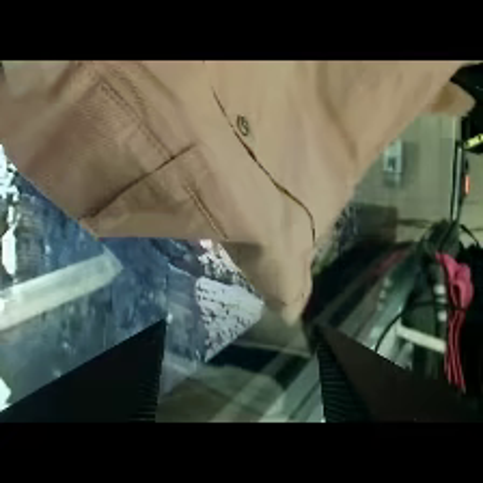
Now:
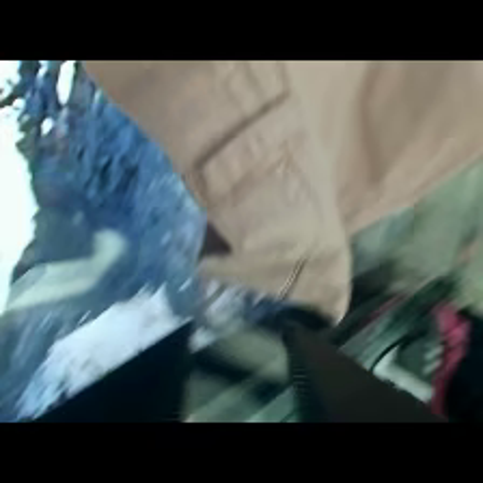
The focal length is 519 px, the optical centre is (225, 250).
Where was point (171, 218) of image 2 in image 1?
moved
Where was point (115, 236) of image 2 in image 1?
moved
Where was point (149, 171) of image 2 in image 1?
moved
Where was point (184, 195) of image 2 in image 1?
moved
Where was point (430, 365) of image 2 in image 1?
[439, 321]
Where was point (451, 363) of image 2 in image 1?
[460, 316]
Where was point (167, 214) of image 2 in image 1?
moved
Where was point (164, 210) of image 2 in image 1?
moved
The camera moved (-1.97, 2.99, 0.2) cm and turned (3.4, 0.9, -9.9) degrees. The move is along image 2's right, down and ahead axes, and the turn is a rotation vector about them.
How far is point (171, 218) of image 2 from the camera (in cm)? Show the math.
Match in image 1: it moved, so can't triangulate
Estimated depth ≈ 23.1 cm
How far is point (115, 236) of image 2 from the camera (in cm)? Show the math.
Match in image 1: it moved, so can't triangulate
Estimated depth ≈ 20.8 cm
